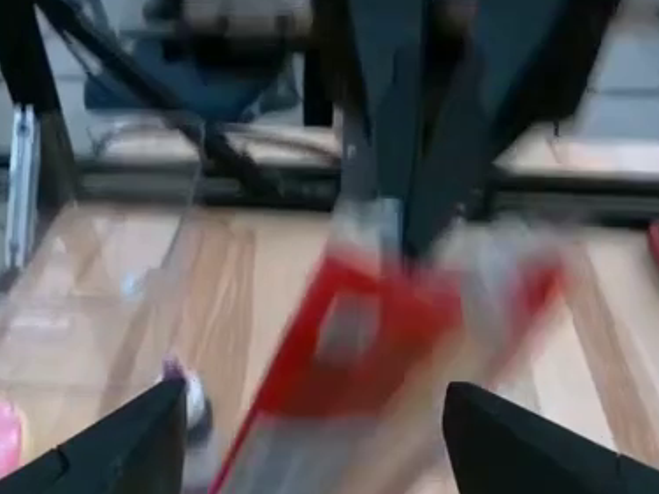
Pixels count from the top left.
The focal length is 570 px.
### Determine whether the packet @ (361, 364) is positioned to the right of the gripper in the frame. Write 1 for yes and 0 for no.
1

### Along the approach axis, how far is the packet @ (361, 364) ahead of the jaws, in millimeters? No need to be exact. Leave out the unit.
23

